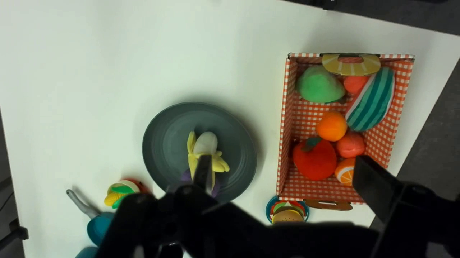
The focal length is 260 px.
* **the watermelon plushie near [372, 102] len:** 11 centimetres
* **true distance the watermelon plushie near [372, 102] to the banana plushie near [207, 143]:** 31 centimetres
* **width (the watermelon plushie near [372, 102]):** 5 centimetres
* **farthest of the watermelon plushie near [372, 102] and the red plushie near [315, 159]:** the red plushie
